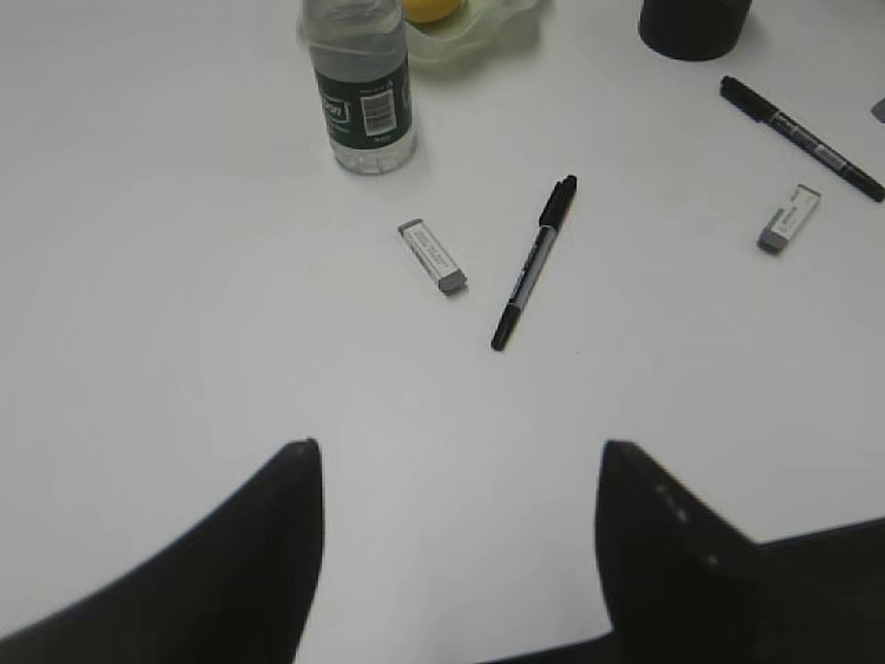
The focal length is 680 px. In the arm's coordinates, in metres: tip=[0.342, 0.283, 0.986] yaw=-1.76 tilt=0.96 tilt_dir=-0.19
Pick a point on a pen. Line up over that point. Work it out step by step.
Pen: at (563, 192)
Going straight down, the gripper lands at: (449, 657)
Gap right in the image ≈ 0.072 m
Gap up in the image ≈ 0.267 m
Image right, in the arm's axes = (cos(yaw), sin(yaw)) = (cos(-1.76), sin(-1.76)) = (-0.188, -0.982)
Image up, in the arm's axes = (-sin(yaw), cos(yaw)) = (0.982, -0.188)
Move = gap right * image right + gap up * image up = 0.072 * (-0.188, -0.982) + 0.267 * (0.982, -0.188) = (0.249, -0.121) m
Target = tip + move = (0.342, 0.283) + (0.249, -0.121) = (0.591, 0.162) m
Distance to move = sqrt(0.249^2 + (-0.121)^2) = 0.277 m
Lined up before moving (within 0.02 m)? 0.277 >= 0.02, so no
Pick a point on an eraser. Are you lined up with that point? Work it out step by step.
Eraser: at (447, 275)
Going straight down, the gripper lands at: (449, 657)
Gap right in the image ≈ -0.003 m
Gap up in the image ≈ 0.200 m
Image right, in the arm's axes = (cos(yaw), sin(yaw)) = (cos(-1.76), sin(-1.76)) = (-0.188, -0.982)
Image up, in the arm's axes = (-sin(yaw), cos(yaw)) = (0.982, -0.188)
Move = gap right * image right + gap up * image up = -0.003 * (-0.188, -0.982) + 0.200 * (0.982, -0.188) = (0.197, -0.035) m
Target = tip + move = (0.342, 0.283) + (0.197, -0.035) = (0.539, 0.248) m
Distance to move = sqrt(0.197^2 + (-0.035)^2) = 0.200 m
Lined up (within 0.02 m)? 0.200 >= 0.02, so no
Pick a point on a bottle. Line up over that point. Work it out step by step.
Bottle: at (354, 35)
Going straight down, the gripper lands at: (449, 657)
Gap right in the image ≈ -0.055 m
Gap up in the image ≈ 0.299 m
Image right, in the arm's axes = (cos(yaw), sin(yaw)) = (cos(-1.76), sin(-1.76)) = (-0.188, -0.982)
Image up, in the arm's axes = (-sin(yaw), cos(yaw)) = (0.982, -0.188)
Move = gap right * image right + gap up * image up = -0.055 * (-0.188, -0.982) + 0.299 * (0.982, -0.188) = (0.304, -0.002) m
Target = tip + move = (0.342, 0.283) + (0.304, -0.002) = (0.646, 0.281) m
Distance to move = sqrt(0.304^2 + (-0.002)^2) = 0.304 m
Lined up before moving (within 0.02 m)? 0.304 >= 0.02, so no
